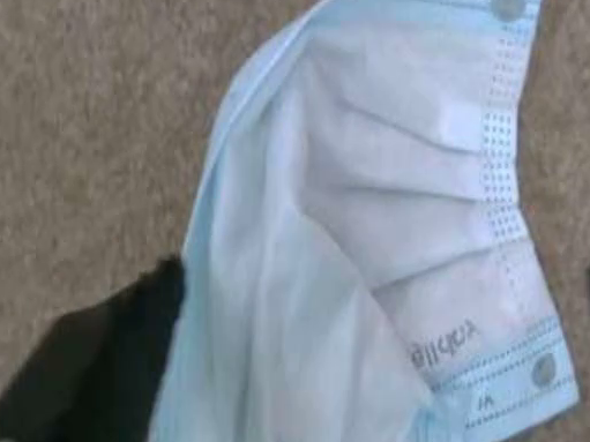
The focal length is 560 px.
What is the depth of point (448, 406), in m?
0.147
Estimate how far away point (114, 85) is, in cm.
16.9
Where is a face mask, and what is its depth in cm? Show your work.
Position in the image: (368, 336)
Opposite edges: (184, 247), (556, 315)
Size in pixels = √((556 - 184)² + (315 - 247)²) = 378 px
Real size ≈ 9.8 cm
Depth = focal length · real size / size in pixels = 560 · 9.8 / 378 = 14.5 cm
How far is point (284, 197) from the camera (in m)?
0.133
